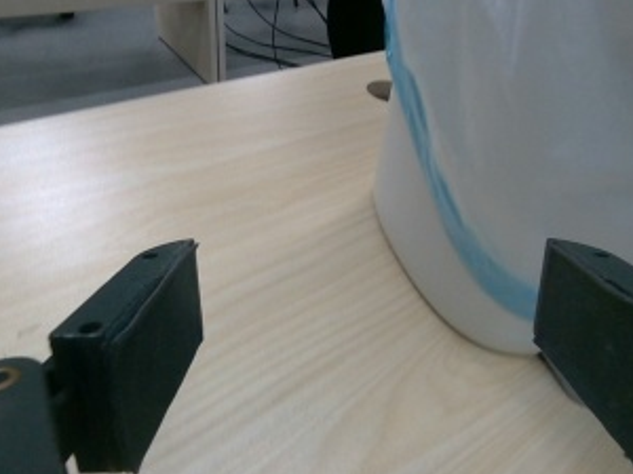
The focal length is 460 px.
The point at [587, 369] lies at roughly 8 centimetres from the camera.
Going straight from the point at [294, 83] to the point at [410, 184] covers 25 centimetres.
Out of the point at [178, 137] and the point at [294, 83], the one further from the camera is the point at [294, 83].
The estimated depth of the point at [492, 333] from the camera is 24 centimetres.
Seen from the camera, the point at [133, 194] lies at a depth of 32 centimetres.
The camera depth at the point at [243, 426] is 21 centimetres.
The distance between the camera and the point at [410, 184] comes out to 26 centimetres.
